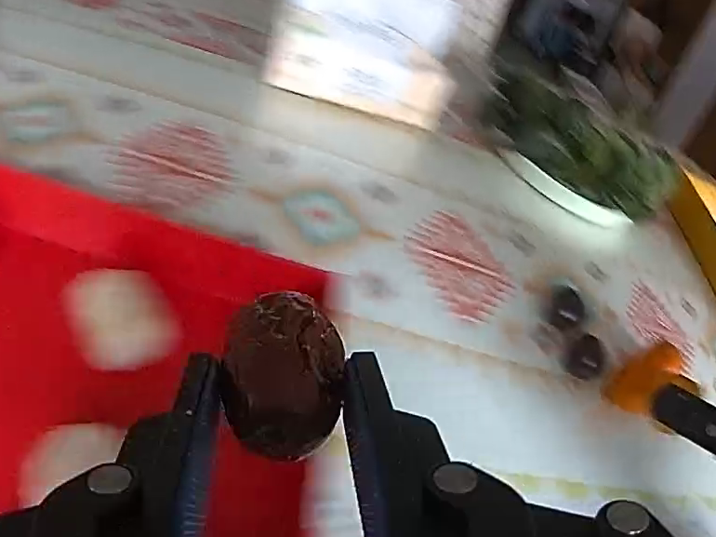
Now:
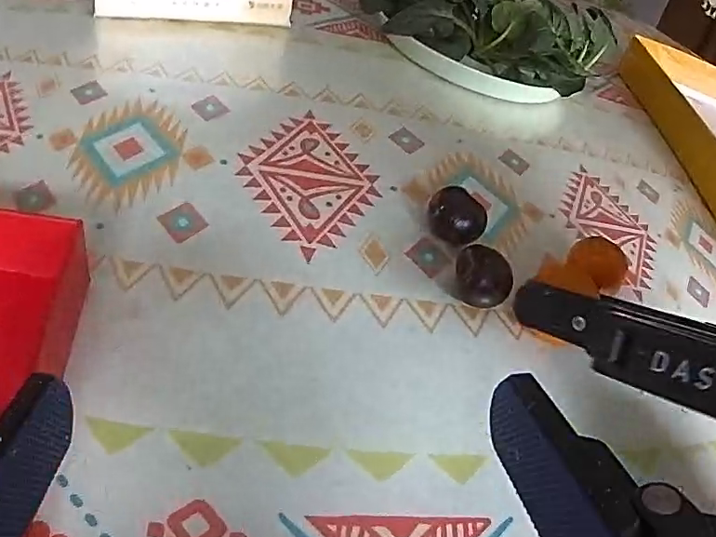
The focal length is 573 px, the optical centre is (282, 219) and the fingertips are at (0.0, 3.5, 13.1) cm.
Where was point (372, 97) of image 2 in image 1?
[491, 201]
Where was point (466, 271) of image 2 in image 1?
[578, 351]
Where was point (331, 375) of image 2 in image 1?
[494, 419]
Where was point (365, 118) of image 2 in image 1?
[490, 219]
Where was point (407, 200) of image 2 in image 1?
[525, 292]
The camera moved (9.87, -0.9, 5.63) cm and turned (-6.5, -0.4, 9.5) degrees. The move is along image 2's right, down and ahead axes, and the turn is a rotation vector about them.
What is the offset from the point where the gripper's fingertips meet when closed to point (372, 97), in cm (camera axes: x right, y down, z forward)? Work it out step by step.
Match in image 1: (491, 201)
Lens distortion: too large to triangulate
Depth ≈ 35.1 cm
Right of the camera ≈ 5.6 cm
Down from the camera ≈ -7.7 cm
From the fingertips = (right, down, depth) - fingertips = (5.6, -7.7, 35.1) - (0.0, 3.5, 13.1) = (5.6, -11.2, 22.0) cm
Between the fingers? no
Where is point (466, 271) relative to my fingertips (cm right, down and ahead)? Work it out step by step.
Match in image 1: (578, 351)
Lens distortion: too large to triangulate
Depth ≈ 23.5 cm
Right of the camera ≈ 7.8 cm
Down from the camera ≈ 2.2 cm
From the fingertips = (right, down, depth) - fingertips = (7.8, 2.2, 23.5) - (0.0, 3.5, 13.1) = (7.8, -1.3, 10.4) cm
Between the fingers? no
